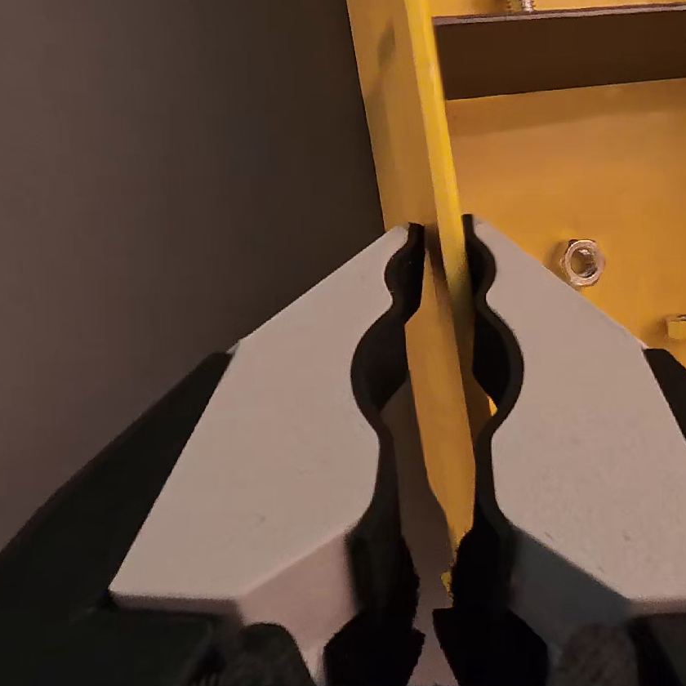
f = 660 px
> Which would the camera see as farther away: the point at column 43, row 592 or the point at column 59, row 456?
the point at column 59, row 456
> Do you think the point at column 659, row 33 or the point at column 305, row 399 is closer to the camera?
the point at column 305, row 399
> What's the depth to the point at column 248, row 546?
about 7.4cm
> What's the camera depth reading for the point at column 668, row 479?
about 7.2cm
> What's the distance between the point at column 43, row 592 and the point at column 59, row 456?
about 14.9cm
